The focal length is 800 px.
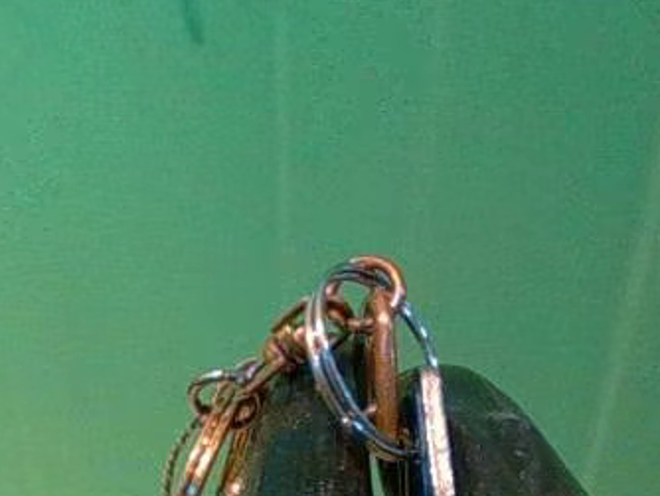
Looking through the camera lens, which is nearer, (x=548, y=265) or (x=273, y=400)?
(x=273, y=400)

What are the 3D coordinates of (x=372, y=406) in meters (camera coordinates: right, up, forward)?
(0.004, -0.017, 0.084)

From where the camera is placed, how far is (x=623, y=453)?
30.8 cm

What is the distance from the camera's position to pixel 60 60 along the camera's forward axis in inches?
11.22

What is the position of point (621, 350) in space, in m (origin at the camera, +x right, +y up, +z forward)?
(0.106, -0.038, 0.291)

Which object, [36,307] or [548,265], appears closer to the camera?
[548,265]

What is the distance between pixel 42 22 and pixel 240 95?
0.073 m

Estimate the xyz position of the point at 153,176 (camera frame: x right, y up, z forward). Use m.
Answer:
(-0.065, 0.025, 0.295)

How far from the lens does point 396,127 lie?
272 millimetres

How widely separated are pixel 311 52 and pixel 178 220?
0.262 ft

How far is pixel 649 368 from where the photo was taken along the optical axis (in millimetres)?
293

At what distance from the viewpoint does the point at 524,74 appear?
0.259 metres

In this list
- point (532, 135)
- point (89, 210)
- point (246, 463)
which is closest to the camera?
point (246, 463)

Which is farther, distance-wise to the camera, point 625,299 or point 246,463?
point 625,299

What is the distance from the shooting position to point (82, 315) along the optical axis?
325 millimetres

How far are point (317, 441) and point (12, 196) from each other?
0.874 ft

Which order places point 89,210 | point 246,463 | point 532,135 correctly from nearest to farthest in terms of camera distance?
1. point 246,463
2. point 532,135
3. point 89,210

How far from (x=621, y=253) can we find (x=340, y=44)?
0.386ft

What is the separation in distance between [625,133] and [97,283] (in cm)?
20.1

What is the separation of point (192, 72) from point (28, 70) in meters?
0.061

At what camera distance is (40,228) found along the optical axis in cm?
31.3

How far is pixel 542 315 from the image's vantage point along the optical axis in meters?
0.290

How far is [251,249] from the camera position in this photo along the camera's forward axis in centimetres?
29.9
